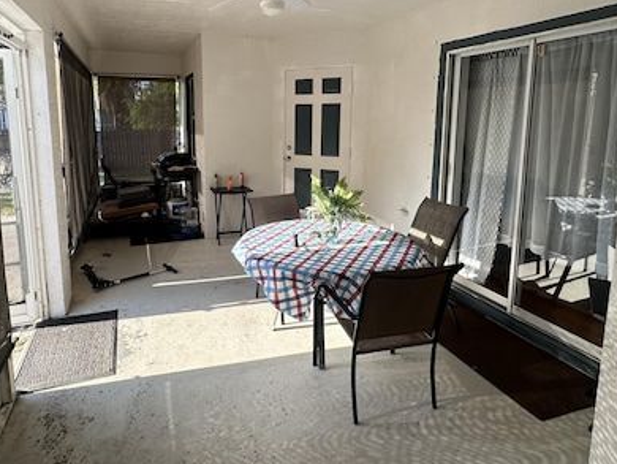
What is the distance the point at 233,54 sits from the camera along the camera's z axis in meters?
4.47

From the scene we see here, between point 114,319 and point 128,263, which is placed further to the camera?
point 128,263

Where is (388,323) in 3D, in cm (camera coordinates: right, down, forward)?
(36, 41, 210)

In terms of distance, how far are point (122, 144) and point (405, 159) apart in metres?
5.78

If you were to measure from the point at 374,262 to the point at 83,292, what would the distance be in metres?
2.45

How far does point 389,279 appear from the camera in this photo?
1897 mm

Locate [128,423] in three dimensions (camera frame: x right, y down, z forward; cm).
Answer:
(-88, 91, 209)

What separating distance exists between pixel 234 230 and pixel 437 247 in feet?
9.15

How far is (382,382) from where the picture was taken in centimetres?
252

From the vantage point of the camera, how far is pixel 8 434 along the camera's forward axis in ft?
6.44

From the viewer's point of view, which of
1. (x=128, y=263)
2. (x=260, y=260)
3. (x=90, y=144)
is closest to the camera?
(x=260, y=260)

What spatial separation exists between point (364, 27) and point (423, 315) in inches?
133

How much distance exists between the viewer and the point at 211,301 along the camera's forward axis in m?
3.34

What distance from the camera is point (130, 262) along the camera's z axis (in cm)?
410

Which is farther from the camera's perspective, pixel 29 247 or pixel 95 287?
pixel 95 287

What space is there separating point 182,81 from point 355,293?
5521 millimetres

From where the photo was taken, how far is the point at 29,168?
2.54m

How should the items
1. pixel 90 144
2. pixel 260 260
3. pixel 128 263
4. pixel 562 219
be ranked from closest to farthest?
pixel 260 260 < pixel 562 219 < pixel 128 263 < pixel 90 144

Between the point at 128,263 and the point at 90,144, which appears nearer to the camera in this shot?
the point at 128,263

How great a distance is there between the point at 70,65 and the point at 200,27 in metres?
1.38

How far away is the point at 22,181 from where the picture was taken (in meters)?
2.55

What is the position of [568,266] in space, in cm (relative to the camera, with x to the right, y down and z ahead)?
(163, 19, 290)

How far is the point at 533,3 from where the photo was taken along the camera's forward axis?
264 cm
